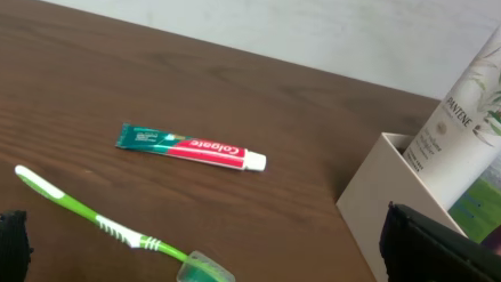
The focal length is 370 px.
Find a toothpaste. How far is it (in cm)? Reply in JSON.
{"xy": [145, 139], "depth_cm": 36.2}
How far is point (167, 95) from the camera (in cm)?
45.9
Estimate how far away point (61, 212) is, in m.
0.283
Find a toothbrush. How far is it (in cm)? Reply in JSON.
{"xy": [207, 279], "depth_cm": 25.2}
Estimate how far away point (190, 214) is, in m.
0.314
